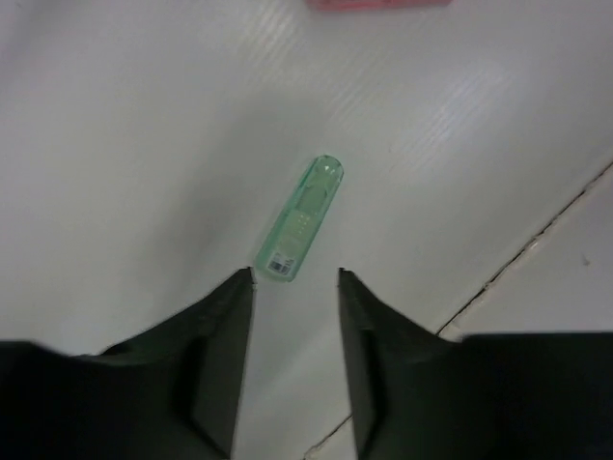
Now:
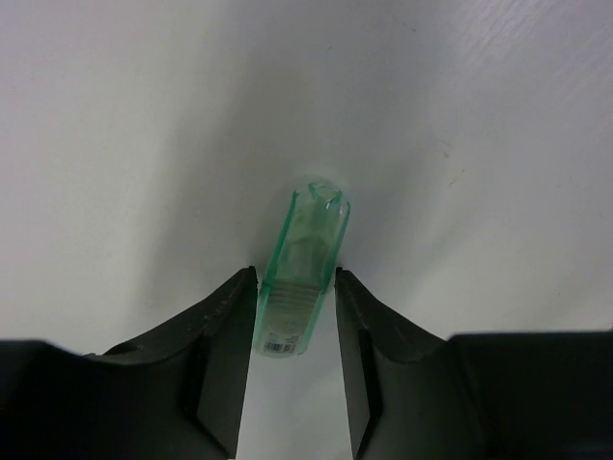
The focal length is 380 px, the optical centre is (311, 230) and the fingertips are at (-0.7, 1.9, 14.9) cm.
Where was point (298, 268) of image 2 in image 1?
[306, 204]
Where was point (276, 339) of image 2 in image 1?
[279, 259]
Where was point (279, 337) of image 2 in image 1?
[281, 258]
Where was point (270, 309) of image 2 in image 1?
[281, 232]
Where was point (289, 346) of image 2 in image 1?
[286, 268]
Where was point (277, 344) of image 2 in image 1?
[279, 263]
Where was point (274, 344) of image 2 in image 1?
[277, 263]
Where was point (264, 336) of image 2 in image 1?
[271, 256]
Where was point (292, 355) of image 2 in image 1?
[286, 276]
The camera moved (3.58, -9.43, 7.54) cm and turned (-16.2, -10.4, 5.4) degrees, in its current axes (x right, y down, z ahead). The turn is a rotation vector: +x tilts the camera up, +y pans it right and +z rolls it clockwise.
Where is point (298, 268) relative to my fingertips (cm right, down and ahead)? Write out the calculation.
Same point in image 1: (306, 204)
Lens distortion: small
Without the rotation = (306, 204) rotated by (16.2, 10.4, -5.4) degrees = (370, 87)
Disparity in y = 87 - 268 = -181 px
Pixels from centre = 87 - 230 = -143 px
Depth = (focal length * move down - pixels from centre * move ahead) / disparity = (380 * (-9.43) - (-143) * 7.54) / (-181) = (-3583.4 - (-1078.22)) / (-181) = -2505.18 / (-181) = 13.8 cm
Right of the camera = (x - centre x) * depth / focal length = (298 - 311) * 13.8 / 380 = -0.5 cm
Down from the camera = (y - centre y) * depth / focal length = (268 - 230) * 13.8 / 380 = 1.4 cm
From the fingertips = (right, down, depth) - fingertips = (-0.5, 1.4, 13.8) - (-0.7, 1.9, 14.9) = (0.2, -0.5, -1.1) cm
Between the fingers? maybe
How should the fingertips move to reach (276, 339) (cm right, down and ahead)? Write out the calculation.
Same point in image 1: (279, 259)
Lens distortion: small
Without the rotation = (279, 259) rotated by (16.2, 10.4, -5.4) degrees = (346, 150)
Disparity in y = 150 - 339 = -189 px
Pixels from centre = 150 - 230 = -80 px
Depth = (focal length * move down - pixels from centre * move ahead) / disparity = (380 * (-9.43) - (-80) * 7.54) / (-189) = (-3583.4 - (-603.2)) / (-189) = -2980.2 / (-189) = 15.8 cm
Right of the camera = (x - centre x) * depth / focal length = (276 - 311) * 15.8 / 380 = -1.5 cm
Down from the camera = (y - centre y) * depth / focal length = (339 - 230) * 15.8 / 380 = 4.5 cm
From the fingertips = (right, down, depth) - fingertips = (-1.5, 4.5, 15.8) - (-0.7, 1.9, 14.9) = (-0.8, 2.6, 0.9) cm
Between the fingers? no
